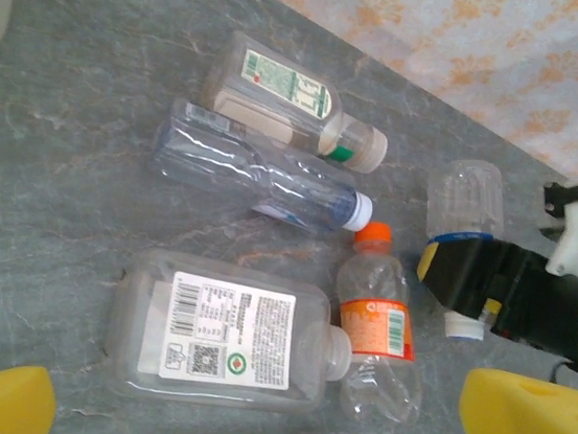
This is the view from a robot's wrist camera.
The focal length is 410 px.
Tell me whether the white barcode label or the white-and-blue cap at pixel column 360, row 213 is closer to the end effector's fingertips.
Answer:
The white barcode label.
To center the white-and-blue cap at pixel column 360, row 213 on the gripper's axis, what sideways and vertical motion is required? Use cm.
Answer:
Right 8.4 cm, down 5.8 cm.
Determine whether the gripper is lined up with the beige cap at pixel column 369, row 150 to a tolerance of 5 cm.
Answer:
No.
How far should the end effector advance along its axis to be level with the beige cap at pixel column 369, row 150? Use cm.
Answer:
28.1 cm.
